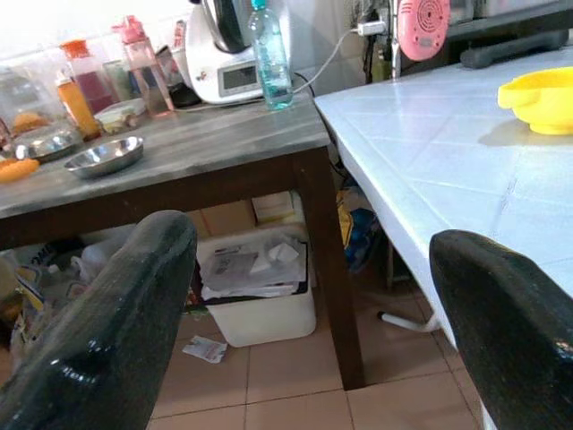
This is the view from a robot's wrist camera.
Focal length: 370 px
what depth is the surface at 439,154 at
around 422 mm

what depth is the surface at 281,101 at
around 816 mm

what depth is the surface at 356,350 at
around 899 mm

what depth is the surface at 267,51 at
around 766 mm

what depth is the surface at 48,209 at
around 651 mm

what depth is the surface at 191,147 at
around 700 mm

